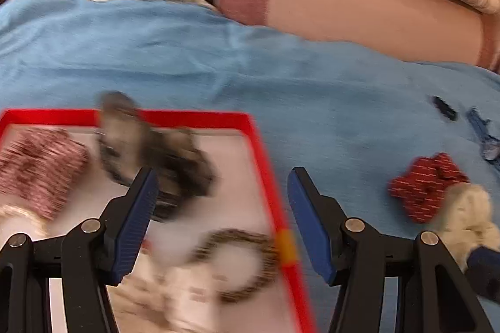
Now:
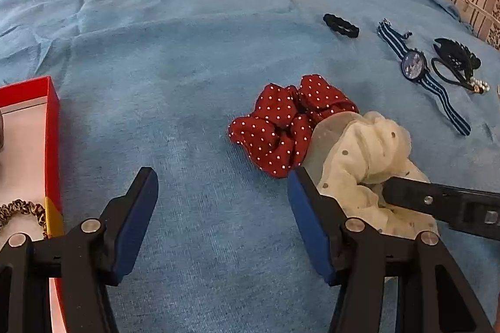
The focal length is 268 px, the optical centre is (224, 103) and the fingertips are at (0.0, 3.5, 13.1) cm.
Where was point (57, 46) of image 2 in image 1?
[235, 81]
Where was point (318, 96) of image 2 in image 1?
[447, 169]
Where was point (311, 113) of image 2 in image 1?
[442, 181]
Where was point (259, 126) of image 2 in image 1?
[413, 186]
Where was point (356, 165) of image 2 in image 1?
[466, 218]
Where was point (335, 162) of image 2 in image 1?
[454, 215]
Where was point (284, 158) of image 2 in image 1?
[427, 209]
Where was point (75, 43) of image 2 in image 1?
[251, 82]
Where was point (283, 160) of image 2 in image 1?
[426, 211]
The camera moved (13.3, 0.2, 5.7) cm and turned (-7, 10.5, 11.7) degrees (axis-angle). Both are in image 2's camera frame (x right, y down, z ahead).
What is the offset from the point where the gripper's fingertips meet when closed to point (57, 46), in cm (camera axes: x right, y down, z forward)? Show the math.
In image 1: (235, 81)
Lens distortion: too large to triangulate
Depth ~ 25.4 cm
Right of the camera ~ -18.7 cm
Down from the camera ~ -6.3 cm
From the fingertips = (right, down, depth) - fingertips = (-18.7, -6.3, 25.4) - (0.0, 3.5, 13.1) = (-18.7, -9.8, 12.3) cm
Is that point where the fingertips would close? no
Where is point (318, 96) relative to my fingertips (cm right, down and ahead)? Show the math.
In image 1: (447, 169)
Lens distortion: too large to triangulate
Depth ~ 19.4 cm
Right of the camera ~ 7.2 cm
Down from the camera ~ -0.5 cm
From the fingertips = (right, down, depth) - fingertips = (7.2, -0.5, 19.4) - (0.0, 3.5, 13.1) = (7.2, -4.0, 6.3) cm
Is that point where the fingertips would close? no
